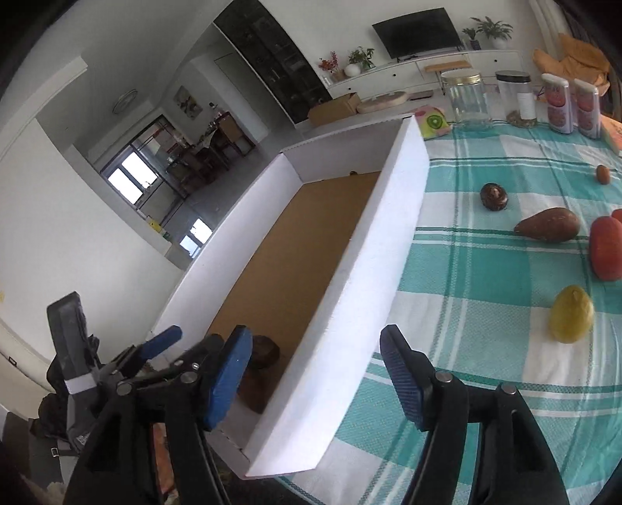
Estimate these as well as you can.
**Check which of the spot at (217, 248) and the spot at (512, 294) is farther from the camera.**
the spot at (217, 248)

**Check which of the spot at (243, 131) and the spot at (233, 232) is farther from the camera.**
the spot at (243, 131)

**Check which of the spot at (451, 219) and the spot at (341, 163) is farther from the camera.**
the spot at (341, 163)

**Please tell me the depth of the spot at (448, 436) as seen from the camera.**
0.046 metres

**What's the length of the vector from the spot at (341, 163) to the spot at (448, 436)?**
0.438 metres

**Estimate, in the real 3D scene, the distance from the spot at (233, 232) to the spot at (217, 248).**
0.040 metres

